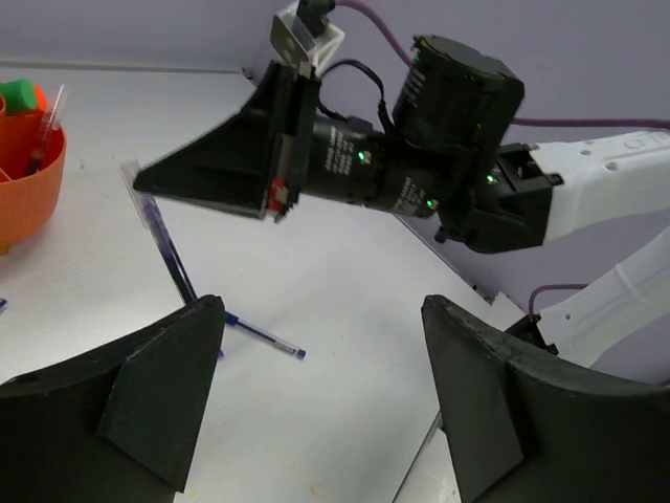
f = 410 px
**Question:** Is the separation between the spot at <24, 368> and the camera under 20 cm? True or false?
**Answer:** false

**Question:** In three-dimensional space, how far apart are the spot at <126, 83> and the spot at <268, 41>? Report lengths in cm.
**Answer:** 37.1

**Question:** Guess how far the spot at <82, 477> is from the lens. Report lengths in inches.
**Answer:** 2.8

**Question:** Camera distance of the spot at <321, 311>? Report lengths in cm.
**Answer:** 52.1

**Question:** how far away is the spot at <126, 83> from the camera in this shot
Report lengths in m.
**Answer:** 0.630

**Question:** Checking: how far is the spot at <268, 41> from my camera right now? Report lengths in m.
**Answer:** 0.887

